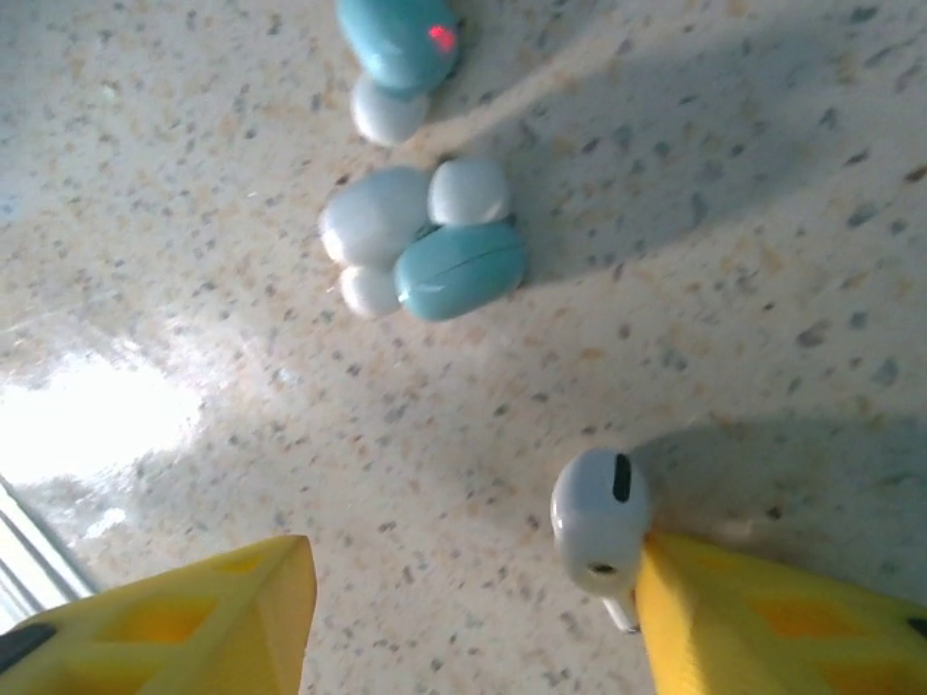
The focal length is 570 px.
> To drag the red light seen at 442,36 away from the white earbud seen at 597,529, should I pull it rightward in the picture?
no
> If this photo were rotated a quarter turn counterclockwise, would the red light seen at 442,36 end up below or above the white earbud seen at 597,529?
below
